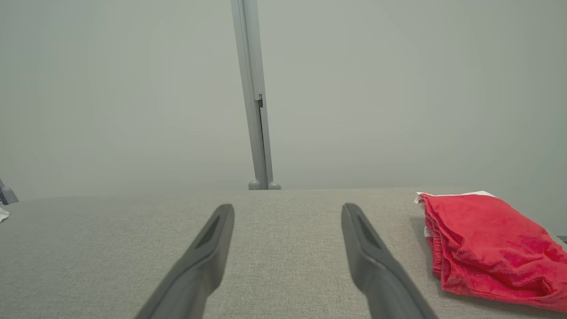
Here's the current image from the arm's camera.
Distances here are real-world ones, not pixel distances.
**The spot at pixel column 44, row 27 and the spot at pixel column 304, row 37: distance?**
707 millimetres

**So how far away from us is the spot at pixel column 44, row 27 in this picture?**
734 millimetres

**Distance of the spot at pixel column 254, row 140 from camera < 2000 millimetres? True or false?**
true

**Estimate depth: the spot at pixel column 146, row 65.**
747 millimetres

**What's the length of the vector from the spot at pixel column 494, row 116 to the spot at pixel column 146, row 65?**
919 millimetres

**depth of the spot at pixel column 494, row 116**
676 millimetres

